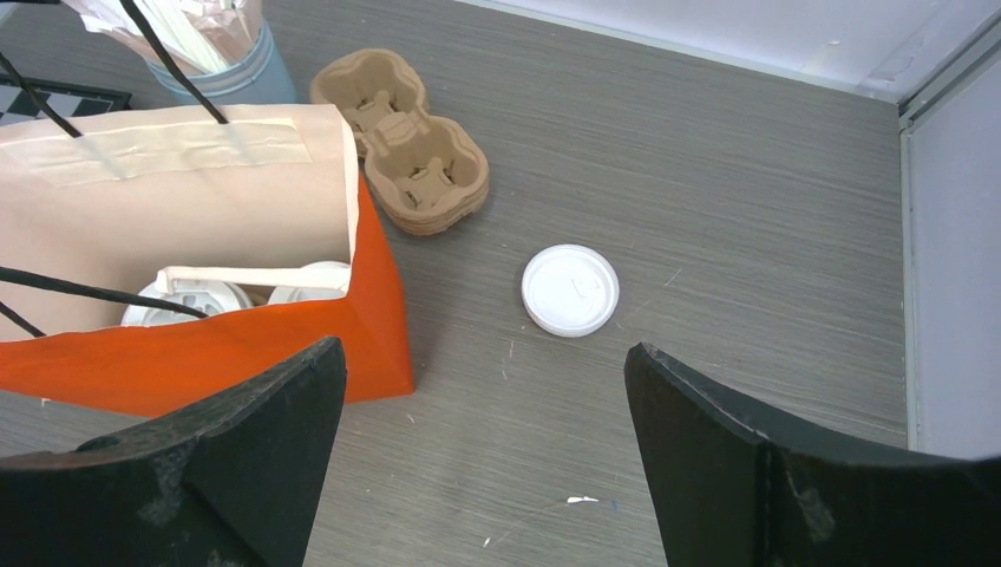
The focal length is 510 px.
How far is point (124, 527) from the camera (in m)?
0.061
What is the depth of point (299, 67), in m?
0.621
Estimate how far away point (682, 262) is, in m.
0.538
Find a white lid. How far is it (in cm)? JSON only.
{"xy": [568, 280], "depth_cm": 50.1}
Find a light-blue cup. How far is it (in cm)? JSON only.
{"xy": [255, 83], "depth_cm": 44.7}
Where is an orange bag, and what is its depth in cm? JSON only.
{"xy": [175, 189], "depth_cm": 32.0}
